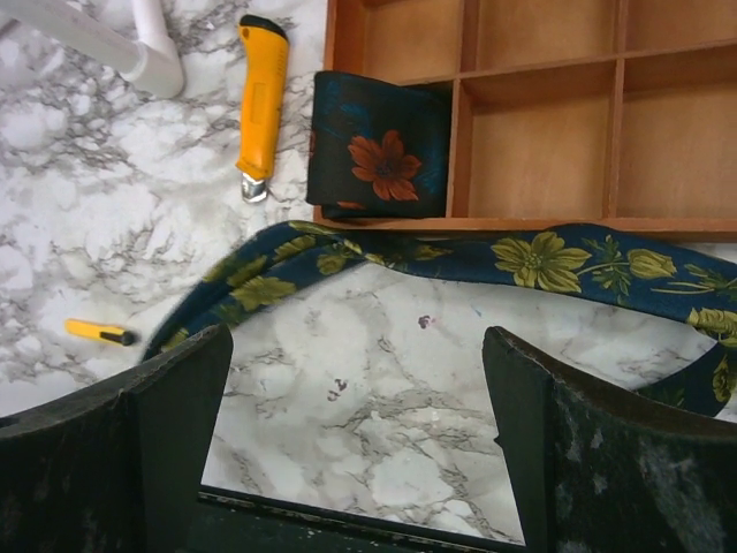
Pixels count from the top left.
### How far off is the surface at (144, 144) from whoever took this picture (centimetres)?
Roughly 42.0 cm.

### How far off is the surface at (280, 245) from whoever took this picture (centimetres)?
Roughly 31.9 cm.

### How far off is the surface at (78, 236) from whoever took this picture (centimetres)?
Roughly 45.3 cm.

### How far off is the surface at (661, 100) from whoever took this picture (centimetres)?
Roughly 25.5 cm.

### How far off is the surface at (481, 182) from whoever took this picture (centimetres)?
Roughly 29.3 cm.

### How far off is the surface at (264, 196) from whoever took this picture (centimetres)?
Roughly 36.3 cm.

